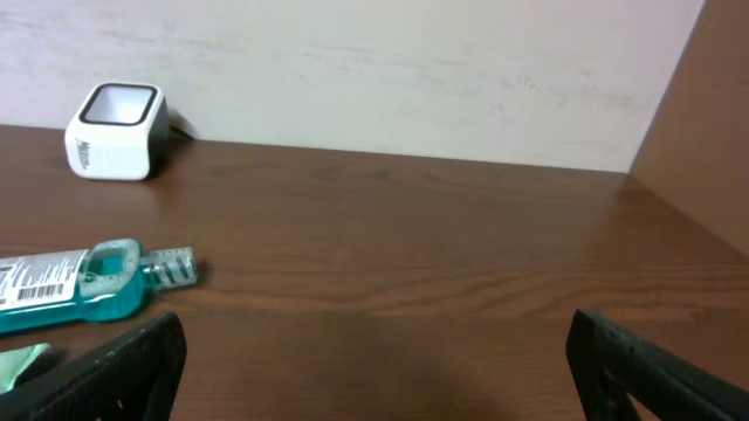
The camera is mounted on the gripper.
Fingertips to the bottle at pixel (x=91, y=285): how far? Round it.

26 cm

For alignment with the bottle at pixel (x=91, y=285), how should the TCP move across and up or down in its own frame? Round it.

left: 20 cm and down: 9 cm

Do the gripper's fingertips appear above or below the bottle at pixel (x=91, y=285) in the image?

below

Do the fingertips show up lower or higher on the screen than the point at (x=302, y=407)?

higher

